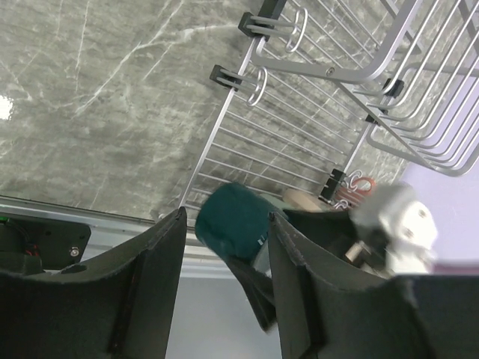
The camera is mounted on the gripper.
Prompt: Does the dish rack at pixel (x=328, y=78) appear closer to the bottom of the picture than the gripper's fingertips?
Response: no

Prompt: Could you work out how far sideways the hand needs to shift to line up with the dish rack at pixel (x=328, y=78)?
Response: 8.0 cm to the right

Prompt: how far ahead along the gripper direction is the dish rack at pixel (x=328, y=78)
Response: approx. 14.4 cm

